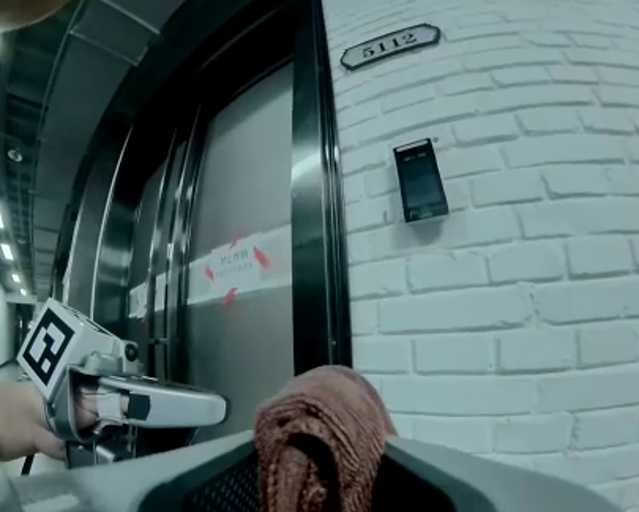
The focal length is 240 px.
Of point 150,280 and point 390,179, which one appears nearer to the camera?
point 390,179

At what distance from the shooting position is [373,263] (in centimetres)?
42.0

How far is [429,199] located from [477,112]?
0.23 metres

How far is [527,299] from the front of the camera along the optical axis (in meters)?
0.28

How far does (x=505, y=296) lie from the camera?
0.30 metres

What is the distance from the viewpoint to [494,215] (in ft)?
1.11

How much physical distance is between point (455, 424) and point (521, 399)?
109mm

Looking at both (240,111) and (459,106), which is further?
(240,111)

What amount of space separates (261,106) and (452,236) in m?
1.13

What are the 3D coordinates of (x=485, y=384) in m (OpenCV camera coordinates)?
(0.250, 0.179, 0.276)

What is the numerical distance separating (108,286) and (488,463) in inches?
89.81

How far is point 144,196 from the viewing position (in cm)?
175.5

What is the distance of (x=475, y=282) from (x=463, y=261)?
3.8cm

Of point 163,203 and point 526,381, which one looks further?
point 163,203

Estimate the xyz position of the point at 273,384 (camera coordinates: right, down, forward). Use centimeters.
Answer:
(-14.5, 39.1, 65.5)

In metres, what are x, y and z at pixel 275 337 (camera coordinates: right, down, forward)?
(-0.138, 0.247, 0.698)

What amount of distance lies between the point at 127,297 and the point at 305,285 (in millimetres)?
1851

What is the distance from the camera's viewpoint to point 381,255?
416 mm

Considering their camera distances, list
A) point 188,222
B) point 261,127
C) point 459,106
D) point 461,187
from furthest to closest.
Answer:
1. point 188,222
2. point 261,127
3. point 459,106
4. point 461,187

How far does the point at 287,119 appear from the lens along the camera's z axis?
36.94 inches

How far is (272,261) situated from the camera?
78.4cm

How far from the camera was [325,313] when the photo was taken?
15.52 inches

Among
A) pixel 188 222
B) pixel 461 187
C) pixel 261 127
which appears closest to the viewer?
pixel 461 187
